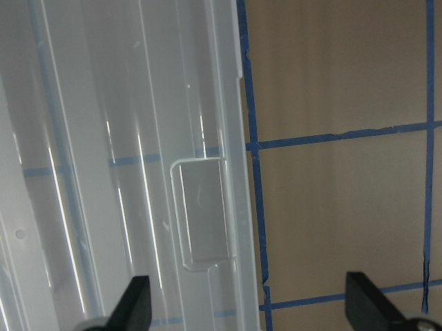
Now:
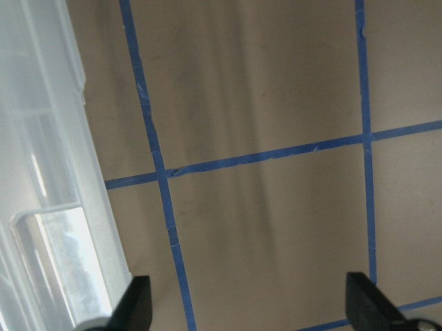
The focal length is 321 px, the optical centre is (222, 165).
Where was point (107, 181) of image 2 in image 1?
[24, 171]
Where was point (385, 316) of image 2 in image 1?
on the gripper
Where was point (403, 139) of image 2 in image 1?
[288, 149]
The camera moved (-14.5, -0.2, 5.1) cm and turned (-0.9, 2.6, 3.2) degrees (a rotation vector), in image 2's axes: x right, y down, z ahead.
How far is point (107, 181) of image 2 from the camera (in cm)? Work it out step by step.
Same point in image 1: (24, 171)
Lens distortion: small
Corrected for the turn = (24, 171) rotated by (0.9, -2.6, -3.2) degrees = (4, 178)
Shift in x = 4 - 107 = -103 px
Pixels from centre = 4 - 222 = -218 px
Depth = (focal length * move right - pixels from centre * move ahead) / shift = (321 * (-14.5) - (-218) * 5.1) / (-103) = (-4654.5 - (-1111.8)) / (-103) = -3542.7 / (-103) = 34.4 cm
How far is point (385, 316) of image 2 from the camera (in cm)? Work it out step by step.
Same point in image 1: it moves with the camera, so can't triangulate
Depth by eye ~ 11.0 cm
